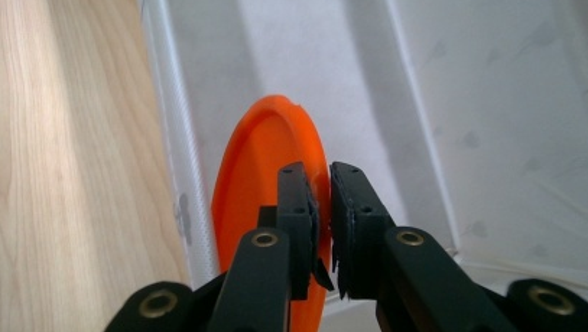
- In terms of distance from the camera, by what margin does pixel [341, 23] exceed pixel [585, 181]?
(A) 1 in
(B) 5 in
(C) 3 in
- B
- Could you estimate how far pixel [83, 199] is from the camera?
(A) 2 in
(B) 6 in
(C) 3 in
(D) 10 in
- D
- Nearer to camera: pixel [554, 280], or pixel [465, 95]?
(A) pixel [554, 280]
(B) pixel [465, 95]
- A
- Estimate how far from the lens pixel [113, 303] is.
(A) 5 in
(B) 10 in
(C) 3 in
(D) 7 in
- B
